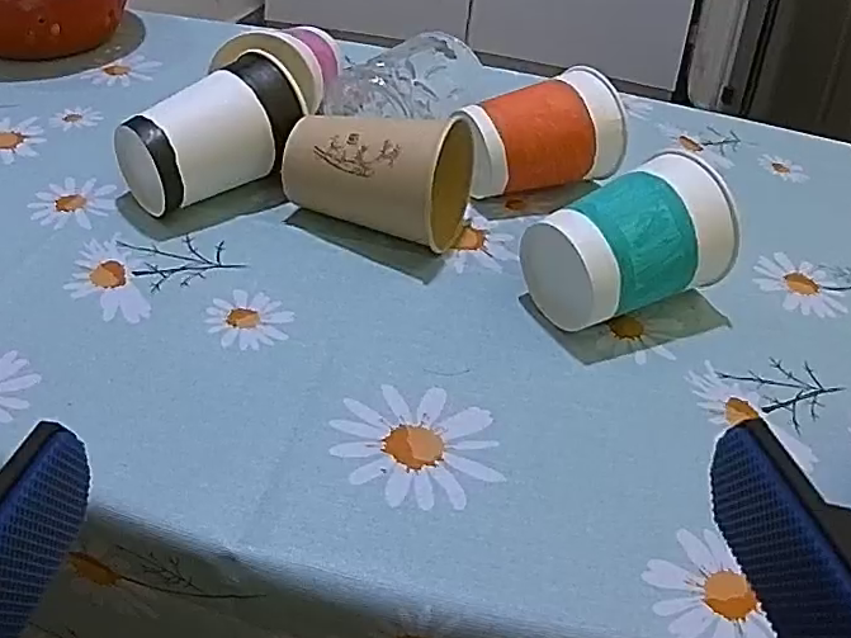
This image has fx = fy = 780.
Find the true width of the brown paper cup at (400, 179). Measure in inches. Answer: The span of the brown paper cup at (400, 179) from edge to edge is 2.2 inches.
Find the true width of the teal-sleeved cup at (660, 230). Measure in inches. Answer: The span of the teal-sleeved cup at (660, 230) from edge to edge is 2.4 inches.
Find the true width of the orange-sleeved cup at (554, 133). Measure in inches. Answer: The span of the orange-sleeved cup at (554, 133) from edge to edge is 2.4 inches.
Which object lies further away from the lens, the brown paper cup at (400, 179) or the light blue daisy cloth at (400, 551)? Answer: Checking the brown paper cup at (400, 179) against the light blue daisy cloth at (400, 551), the farther from the camera turns out to be the brown paper cup.
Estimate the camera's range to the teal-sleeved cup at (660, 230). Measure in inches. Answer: Along the camera's viewing axis, the teal-sleeved cup at (660, 230) is 13.5 inches out.
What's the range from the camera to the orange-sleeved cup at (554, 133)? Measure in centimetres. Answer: The orange-sleeved cup at (554, 133) lies at roughly 44.0 centimetres from the camera.
